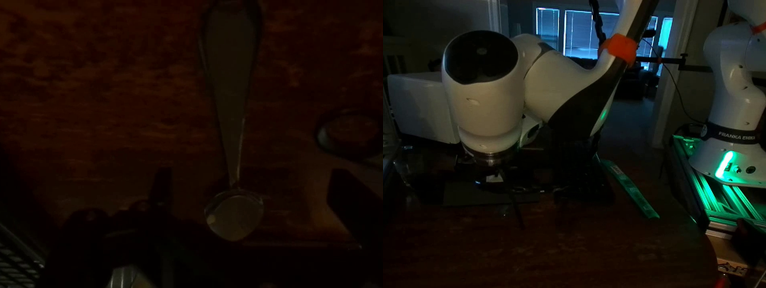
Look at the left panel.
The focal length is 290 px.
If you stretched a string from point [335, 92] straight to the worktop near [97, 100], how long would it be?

approx 109 mm

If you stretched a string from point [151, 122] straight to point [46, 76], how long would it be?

approx 49 mm

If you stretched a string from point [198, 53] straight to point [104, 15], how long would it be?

approx 36 mm

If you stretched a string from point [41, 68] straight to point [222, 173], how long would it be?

approx 119 mm

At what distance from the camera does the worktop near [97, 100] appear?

I'd say 130 mm.

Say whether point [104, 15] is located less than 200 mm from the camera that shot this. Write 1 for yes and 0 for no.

1

